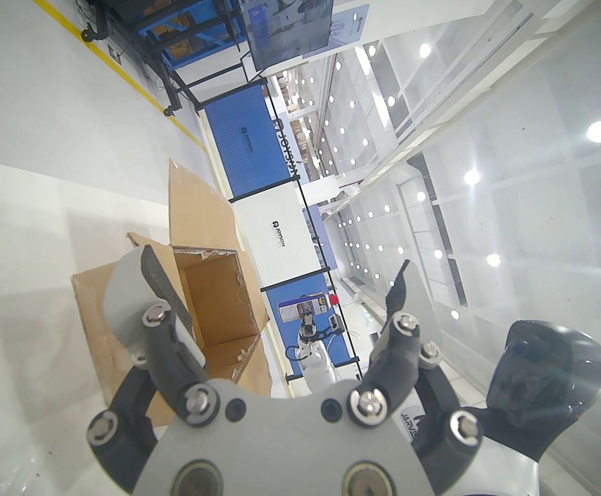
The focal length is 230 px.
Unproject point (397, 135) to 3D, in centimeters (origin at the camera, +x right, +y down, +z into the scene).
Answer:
(250.9, -265.1, 498.9)

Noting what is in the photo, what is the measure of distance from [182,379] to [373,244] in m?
7.634

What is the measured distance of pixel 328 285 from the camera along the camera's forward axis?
10.867 ft

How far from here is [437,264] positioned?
531.3cm

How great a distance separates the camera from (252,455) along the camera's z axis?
0.048m

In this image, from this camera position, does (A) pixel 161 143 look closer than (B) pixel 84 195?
No

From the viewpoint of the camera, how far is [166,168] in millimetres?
1956

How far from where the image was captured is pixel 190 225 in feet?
1.129

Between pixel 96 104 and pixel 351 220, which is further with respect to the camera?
pixel 351 220

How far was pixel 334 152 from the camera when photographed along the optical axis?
22.388ft

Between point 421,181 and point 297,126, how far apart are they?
12.228ft

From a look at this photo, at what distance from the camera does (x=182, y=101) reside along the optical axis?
2833mm

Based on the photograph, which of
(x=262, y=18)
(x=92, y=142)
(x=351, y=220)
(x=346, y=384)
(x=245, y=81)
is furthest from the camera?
(x=351, y=220)

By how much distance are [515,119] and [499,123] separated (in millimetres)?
251

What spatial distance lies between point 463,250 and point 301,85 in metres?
5.607

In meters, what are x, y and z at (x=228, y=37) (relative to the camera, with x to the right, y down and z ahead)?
(-0.649, -2.378, 2.357)

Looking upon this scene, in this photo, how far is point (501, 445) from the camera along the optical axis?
37.6 centimetres

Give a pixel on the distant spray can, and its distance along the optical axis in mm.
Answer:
(303,307), 693 mm
